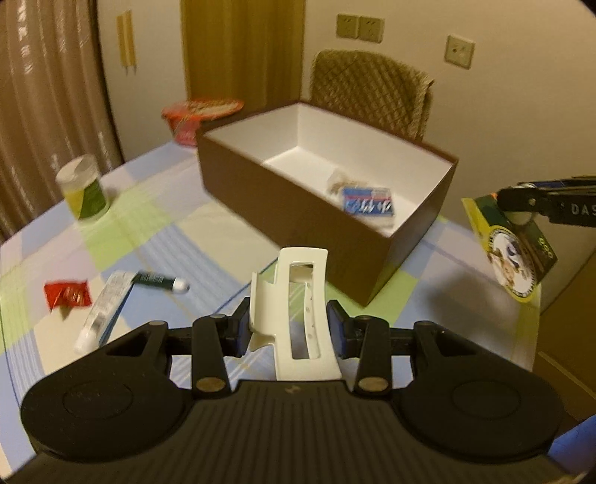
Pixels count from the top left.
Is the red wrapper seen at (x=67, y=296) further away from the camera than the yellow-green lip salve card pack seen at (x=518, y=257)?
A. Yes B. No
A.
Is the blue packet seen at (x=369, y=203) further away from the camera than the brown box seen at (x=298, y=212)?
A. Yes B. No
A.
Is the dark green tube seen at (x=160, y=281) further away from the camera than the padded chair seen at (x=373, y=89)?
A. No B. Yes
A.
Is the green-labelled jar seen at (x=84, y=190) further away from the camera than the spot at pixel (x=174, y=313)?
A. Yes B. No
A.
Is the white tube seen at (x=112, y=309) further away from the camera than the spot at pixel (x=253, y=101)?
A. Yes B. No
B.
